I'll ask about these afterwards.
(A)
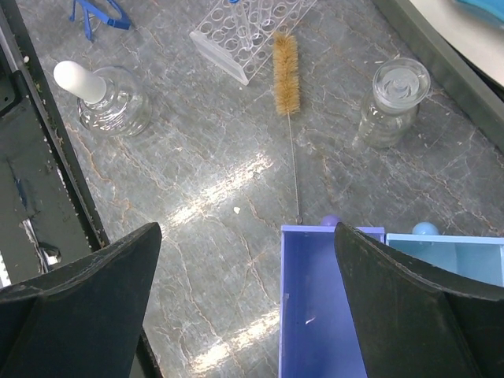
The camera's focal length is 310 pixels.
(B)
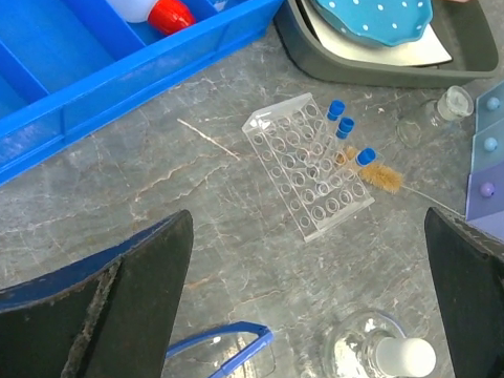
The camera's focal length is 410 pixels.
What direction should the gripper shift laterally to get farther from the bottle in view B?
Left.
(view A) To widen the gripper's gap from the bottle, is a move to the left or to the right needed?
Left.
